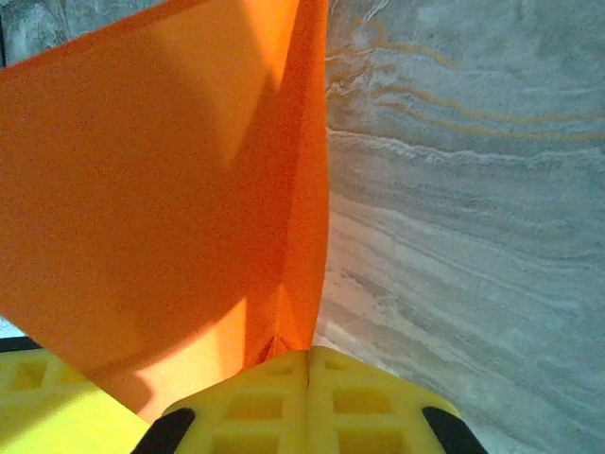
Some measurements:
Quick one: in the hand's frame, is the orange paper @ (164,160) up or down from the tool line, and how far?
up by 2.0 in
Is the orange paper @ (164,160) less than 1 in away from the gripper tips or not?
no
